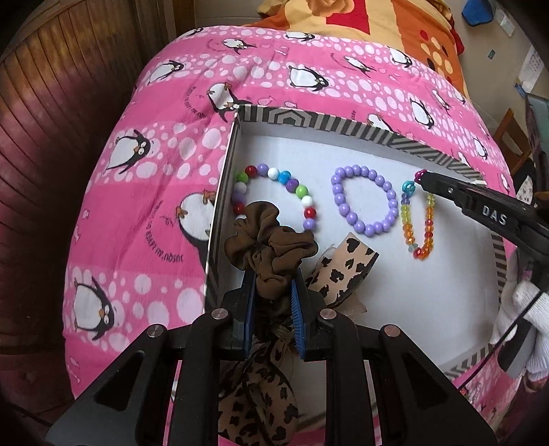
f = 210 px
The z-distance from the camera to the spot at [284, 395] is 3 inches.
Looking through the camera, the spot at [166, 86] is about 7 inches away.
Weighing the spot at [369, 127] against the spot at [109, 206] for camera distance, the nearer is the spot at [109, 206].
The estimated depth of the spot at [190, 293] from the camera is 5 inches.
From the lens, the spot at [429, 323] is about 6 inches away.
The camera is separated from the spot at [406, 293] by 6 inches.
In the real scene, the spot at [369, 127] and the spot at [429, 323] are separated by 7 inches, point to point.
